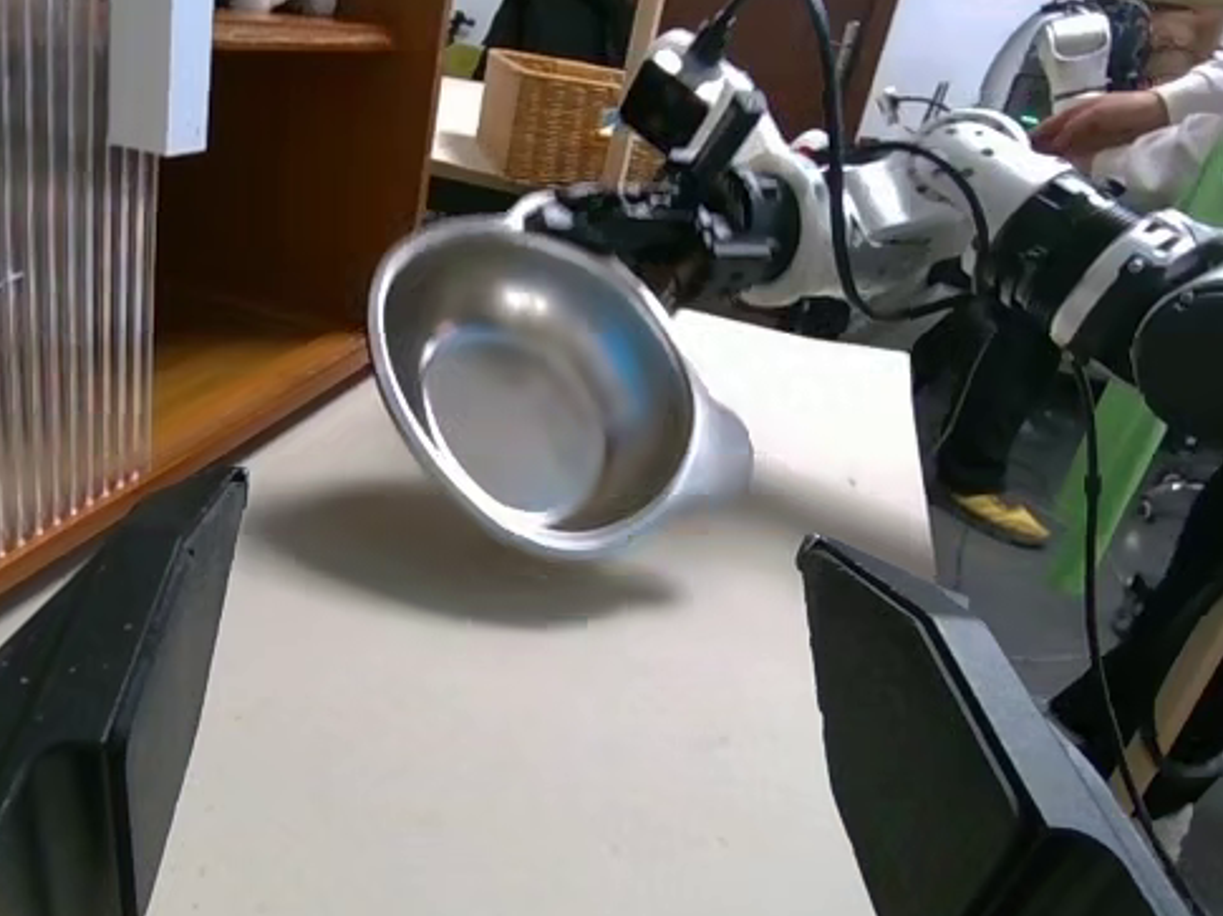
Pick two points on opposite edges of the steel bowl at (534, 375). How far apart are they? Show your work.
Real size: about 13.8 cm
Edges: (432, 227), (641, 531)
Size in the image = sqrt((641 - 432)^2 + (531 - 227)^2) = 369 px
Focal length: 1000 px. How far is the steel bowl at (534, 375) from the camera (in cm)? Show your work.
Distance = focal length * real size / size in the image = 1000 * 13.8 / 369 = 37.4 cm
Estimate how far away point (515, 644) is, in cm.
31.9
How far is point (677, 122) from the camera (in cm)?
43.1
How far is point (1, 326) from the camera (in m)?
0.247
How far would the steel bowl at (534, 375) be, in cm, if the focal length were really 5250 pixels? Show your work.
Distance = focal length * real size / size in the image = 5250 * 13.8 / 369 = 196.3 cm
